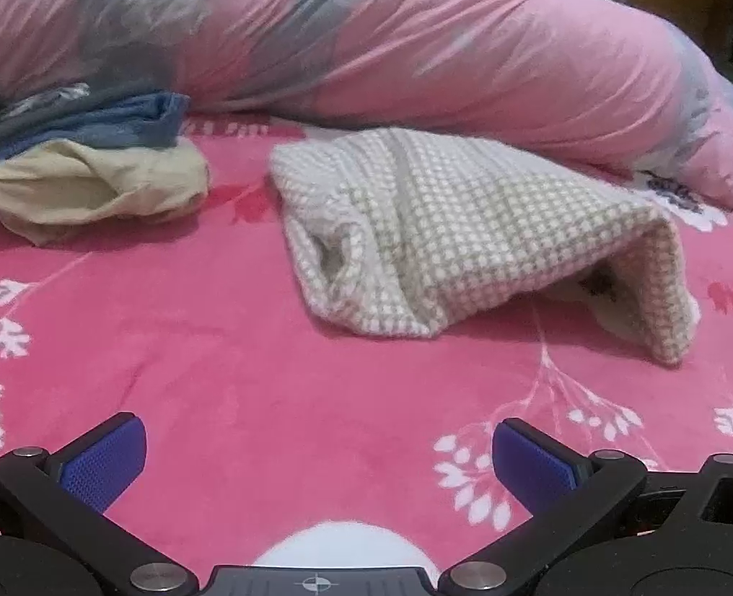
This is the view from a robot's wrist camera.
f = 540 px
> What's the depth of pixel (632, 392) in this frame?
41.6 cm.
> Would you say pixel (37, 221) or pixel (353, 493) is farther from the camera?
Pixel (37, 221).
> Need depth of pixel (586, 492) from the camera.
9.0 cm.
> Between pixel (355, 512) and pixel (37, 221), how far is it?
36.2 cm.
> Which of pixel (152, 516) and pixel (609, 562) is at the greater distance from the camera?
Pixel (152, 516).
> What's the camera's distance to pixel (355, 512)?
28.3 cm.
